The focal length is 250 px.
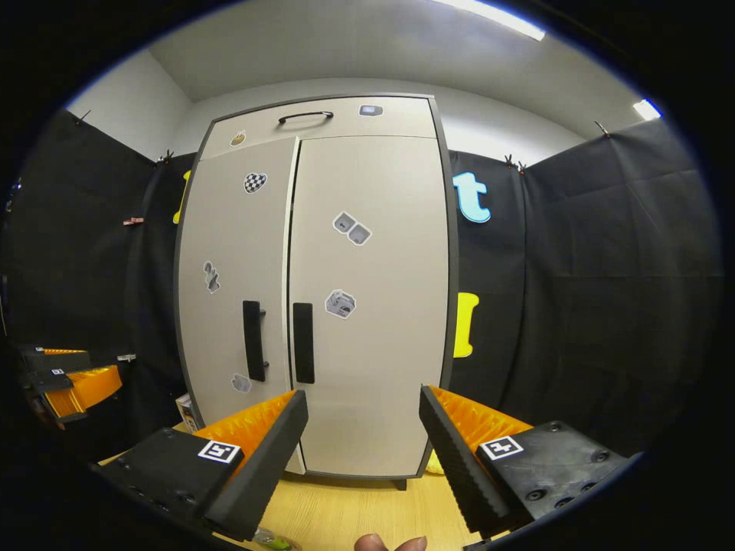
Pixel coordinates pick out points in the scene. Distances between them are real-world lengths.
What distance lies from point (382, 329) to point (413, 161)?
321 mm

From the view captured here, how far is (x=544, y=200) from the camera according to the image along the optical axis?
92.3cm

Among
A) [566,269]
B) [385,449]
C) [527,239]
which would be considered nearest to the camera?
[385,449]

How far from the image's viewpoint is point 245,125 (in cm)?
41.4

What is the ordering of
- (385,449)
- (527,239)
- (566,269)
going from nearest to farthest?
(385,449), (566,269), (527,239)

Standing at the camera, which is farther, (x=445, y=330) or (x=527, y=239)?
(x=527, y=239)

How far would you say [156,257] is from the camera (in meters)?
0.809

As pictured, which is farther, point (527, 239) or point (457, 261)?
point (527, 239)

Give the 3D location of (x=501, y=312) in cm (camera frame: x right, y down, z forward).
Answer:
(63.0, 19.3, 102.1)

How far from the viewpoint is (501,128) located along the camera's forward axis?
1.188 meters

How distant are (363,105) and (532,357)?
1242 mm

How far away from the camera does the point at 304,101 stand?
417 mm

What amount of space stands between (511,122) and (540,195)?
3.126 ft

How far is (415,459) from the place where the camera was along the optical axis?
0.350m

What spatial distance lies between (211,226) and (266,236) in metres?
0.130

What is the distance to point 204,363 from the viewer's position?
0.373m

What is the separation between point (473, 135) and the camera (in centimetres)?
114.0

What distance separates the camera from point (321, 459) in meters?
0.354

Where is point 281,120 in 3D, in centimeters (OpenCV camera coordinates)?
(-17.9, -37.8, 40.1)

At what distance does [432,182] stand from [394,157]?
8.3 cm

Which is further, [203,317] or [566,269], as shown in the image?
[566,269]

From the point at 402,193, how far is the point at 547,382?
1.069 meters

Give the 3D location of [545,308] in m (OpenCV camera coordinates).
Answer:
(0.805, 0.163, 0.886)
